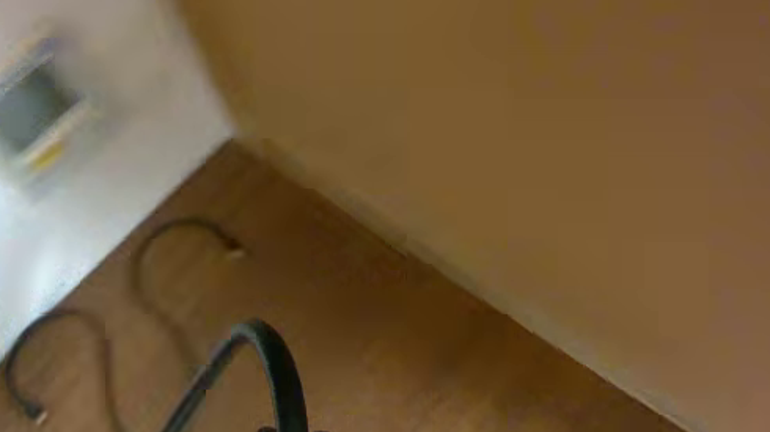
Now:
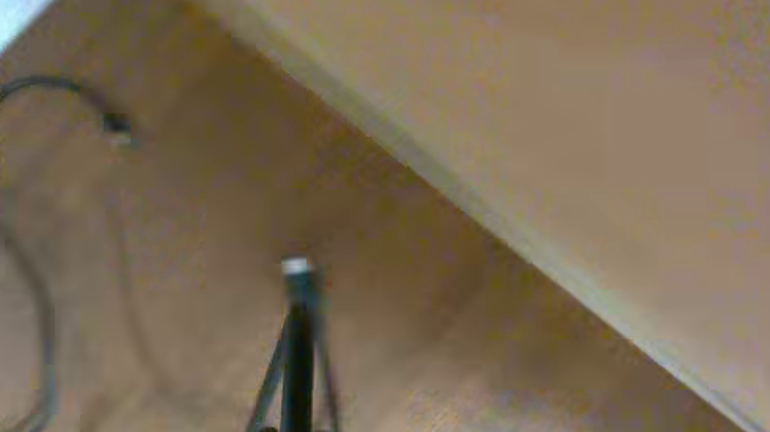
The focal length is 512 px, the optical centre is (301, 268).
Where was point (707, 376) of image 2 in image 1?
[644, 387]
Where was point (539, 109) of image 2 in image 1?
[488, 216]
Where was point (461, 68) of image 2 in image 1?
[444, 197]
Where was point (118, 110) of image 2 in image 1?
[230, 237]
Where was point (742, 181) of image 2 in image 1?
[586, 243]
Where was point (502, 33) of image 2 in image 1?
[459, 179]
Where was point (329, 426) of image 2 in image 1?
out of view
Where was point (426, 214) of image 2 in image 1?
[441, 292]
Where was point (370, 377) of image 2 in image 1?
[409, 402]
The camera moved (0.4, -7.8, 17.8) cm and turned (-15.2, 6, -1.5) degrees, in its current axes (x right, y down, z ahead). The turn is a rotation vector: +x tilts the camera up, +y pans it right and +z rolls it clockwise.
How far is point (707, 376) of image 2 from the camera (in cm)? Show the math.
Same point in image 1: (644, 387)
Lens distortion: small
Corrected for the turn = (644, 387) rotated by (15.2, -6, 1.5) degrees = (562, 254)
Shift in x = 562 - 707 = -145 px
Pixels from centre = 562 - 301 = 261 px
Depth = (focal length * move right - pixels from centre * move ahead) / shift = (512 * 0.4 - 261 * 17.8) / (-145) = (204.8 - 4645.8) / (-145) = -4441 / (-145) = 30.6 cm
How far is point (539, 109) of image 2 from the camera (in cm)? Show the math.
Same point in image 1: (488, 216)
Lens distortion: small
Corrected for the turn = (488, 216) rotated by (15.2, -6, 1.5) degrees = (442, 80)
Shift in x = 442 - 539 = -97 px
Pixels from centre = 442 - 301 = 141 px
Depth = (focal length * move right - pixels from centre * move ahead) / shift = (512 * 0.4 - 141 * 17.8) / (-97) = (204.8 - 2509.8) / (-97) = -2305 / (-97) = 23.8 cm
